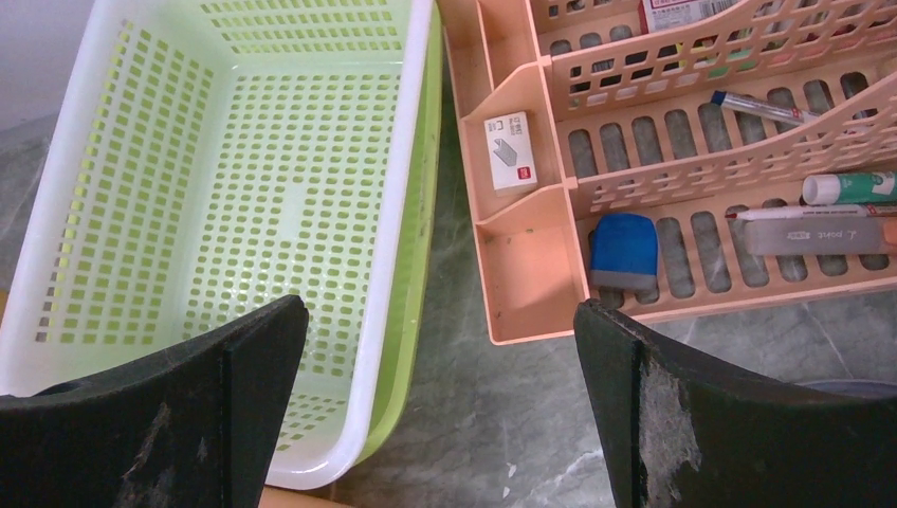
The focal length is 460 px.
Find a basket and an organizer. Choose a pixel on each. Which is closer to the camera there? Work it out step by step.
Basket: at (219, 203), depth ≈ 40.2 cm
Organizer: at (643, 152), depth ≈ 34.6 cm
Depths: 34.6 < 40.2
Answer: organizer
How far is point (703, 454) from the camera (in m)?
0.07
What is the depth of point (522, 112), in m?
0.33
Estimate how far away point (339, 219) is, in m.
0.38
